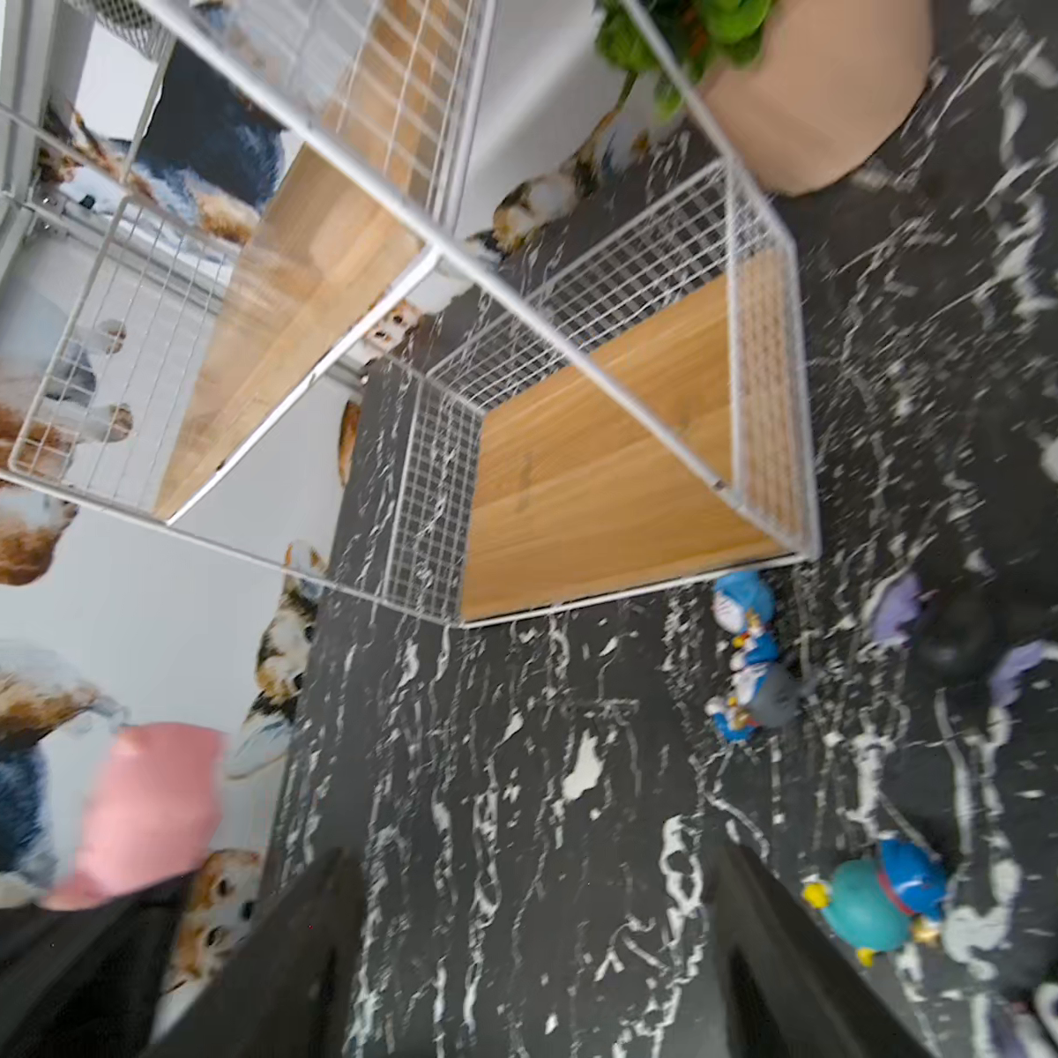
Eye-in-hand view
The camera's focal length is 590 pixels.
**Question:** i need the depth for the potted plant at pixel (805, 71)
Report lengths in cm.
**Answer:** Its depth is about 29.3 centimetres.

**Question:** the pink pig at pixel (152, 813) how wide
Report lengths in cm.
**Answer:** Best guess: 3.0 centimetres.

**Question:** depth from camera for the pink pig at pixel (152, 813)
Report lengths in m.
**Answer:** I'd say 0.139 metres.

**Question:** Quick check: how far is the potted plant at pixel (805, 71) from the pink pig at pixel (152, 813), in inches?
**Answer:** That's roughly 15.2 inches.

